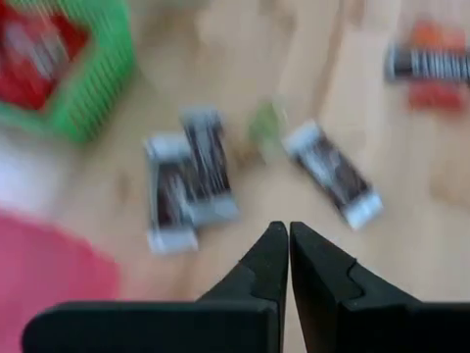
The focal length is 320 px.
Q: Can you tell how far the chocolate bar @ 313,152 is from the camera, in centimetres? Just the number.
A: 23.3
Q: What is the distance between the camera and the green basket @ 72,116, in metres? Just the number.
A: 0.214
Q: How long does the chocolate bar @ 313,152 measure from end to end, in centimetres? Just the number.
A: 8.6
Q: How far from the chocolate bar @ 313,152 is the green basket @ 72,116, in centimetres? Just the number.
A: 17.0
